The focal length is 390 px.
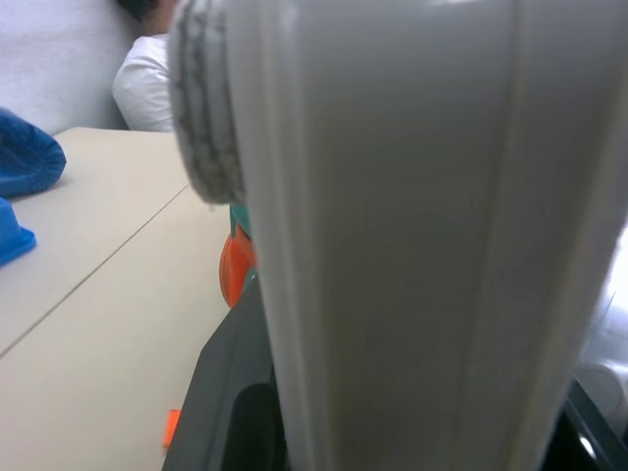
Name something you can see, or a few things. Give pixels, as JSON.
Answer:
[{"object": "box", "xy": [413, 235]}]

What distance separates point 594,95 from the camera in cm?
4.6

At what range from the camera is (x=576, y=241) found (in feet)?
0.170

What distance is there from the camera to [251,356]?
6.5 centimetres

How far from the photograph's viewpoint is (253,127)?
0.053 meters

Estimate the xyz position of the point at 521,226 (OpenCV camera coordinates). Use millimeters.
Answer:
(28, -1, 52)

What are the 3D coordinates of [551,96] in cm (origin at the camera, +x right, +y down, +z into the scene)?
(2.9, -1.7, 4.6)

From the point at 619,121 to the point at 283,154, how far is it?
4.2 cm

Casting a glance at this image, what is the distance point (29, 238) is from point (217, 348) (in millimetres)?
449

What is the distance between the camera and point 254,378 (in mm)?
62

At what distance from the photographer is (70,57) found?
782 millimetres

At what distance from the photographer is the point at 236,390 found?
60 millimetres

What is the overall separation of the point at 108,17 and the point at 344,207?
3.389 ft

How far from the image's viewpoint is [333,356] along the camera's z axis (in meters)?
0.060
